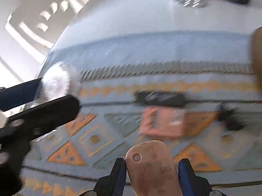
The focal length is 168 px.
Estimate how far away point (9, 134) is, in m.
0.060
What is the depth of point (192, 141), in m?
0.228
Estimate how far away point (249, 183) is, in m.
0.186
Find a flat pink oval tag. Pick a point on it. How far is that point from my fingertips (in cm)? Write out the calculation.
Where the fingertips would meet: pixel (151, 166), depth ≈ 12.9 cm
Flat pink oval tag: pixel (154, 180), depth ≈ 11.1 cm
Forward = object depth - fingertip depth = 11.1 - 12.9 = -1.8 cm
Right of the fingertips ≈ 0.2 cm
Down from the fingertips ≈ 0.5 cm
Total distance = sqrt(forward^2 + right^2 + down^2) = sqrt((-1.8)^2 + 0.2^2 + 0.5^2) = 1.9 cm
